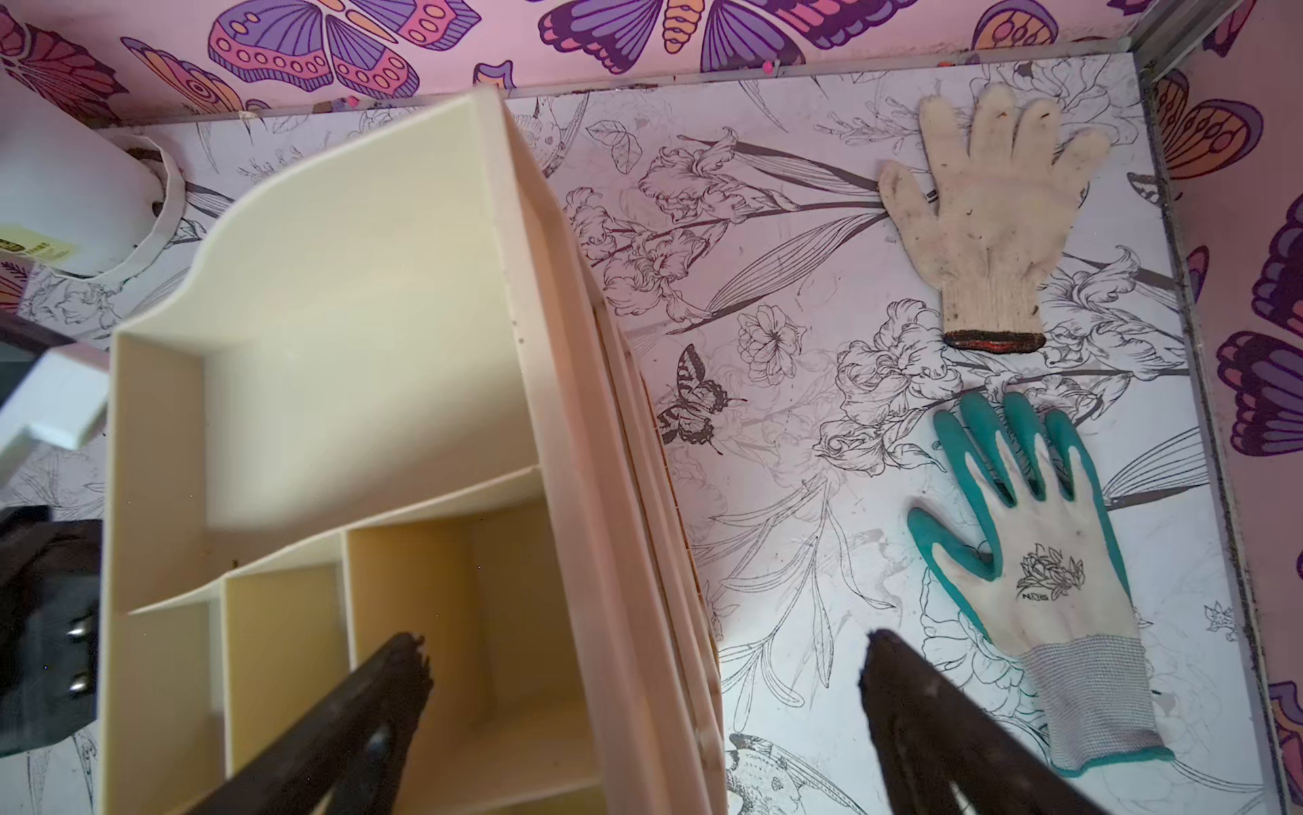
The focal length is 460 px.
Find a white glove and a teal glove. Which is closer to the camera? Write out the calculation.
White glove: at (986, 212), depth ≈ 36.8 cm
Teal glove: at (1029, 550), depth ≈ 30.6 cm
Compare the depths: 30.6 < 36.8
Closer to the camera: teal glove
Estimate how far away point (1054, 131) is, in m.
0.38
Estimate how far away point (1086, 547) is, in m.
0.31
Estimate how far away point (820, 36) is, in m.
0.42
